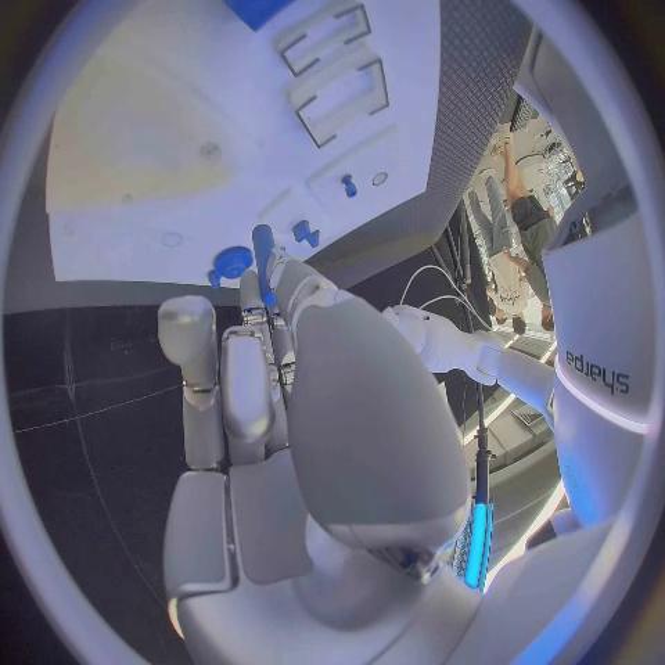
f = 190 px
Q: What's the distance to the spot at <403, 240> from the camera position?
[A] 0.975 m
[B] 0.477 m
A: [B] 0.477 m
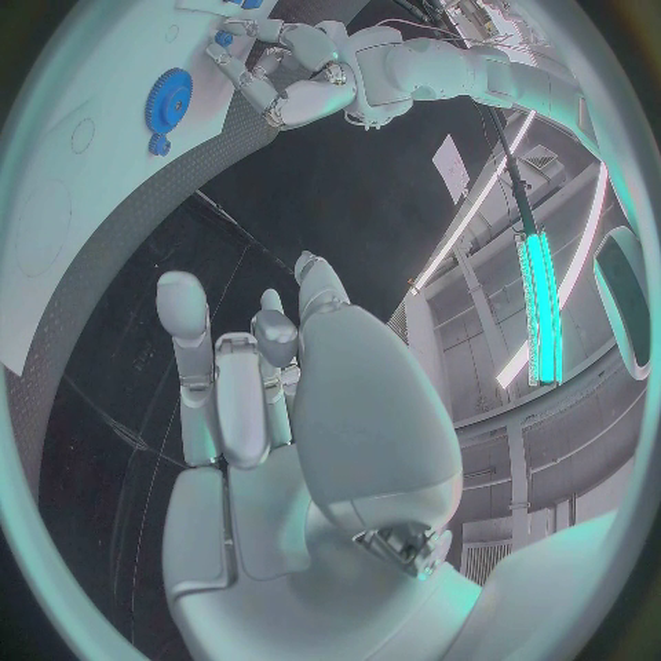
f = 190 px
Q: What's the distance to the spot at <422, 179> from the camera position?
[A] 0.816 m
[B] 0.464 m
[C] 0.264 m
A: [A] 0.816 m
